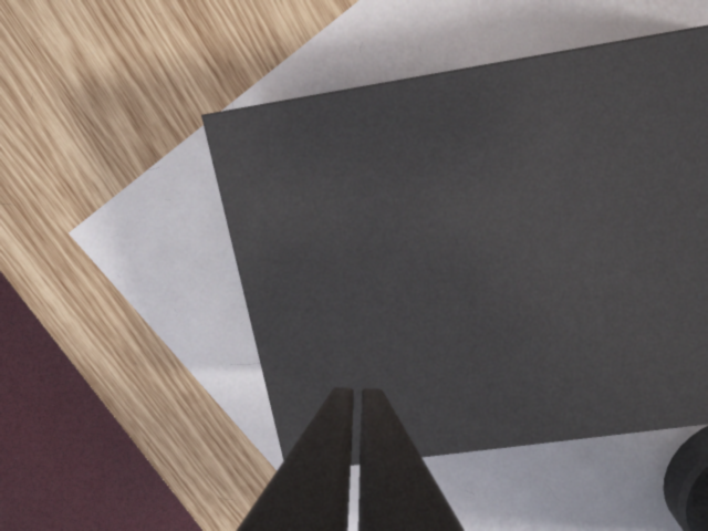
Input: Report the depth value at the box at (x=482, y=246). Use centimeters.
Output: approx. 20.4 cm
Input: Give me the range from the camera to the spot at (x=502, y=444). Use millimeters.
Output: approx. 228 mm
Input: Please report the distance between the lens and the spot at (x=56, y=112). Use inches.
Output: approx. 11.3 in
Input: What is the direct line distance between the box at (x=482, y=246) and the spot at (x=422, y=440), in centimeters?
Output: approx. 8.5 cm
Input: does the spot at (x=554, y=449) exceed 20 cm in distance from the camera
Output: yes
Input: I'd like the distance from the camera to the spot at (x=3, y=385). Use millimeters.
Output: approx. 1205 mm
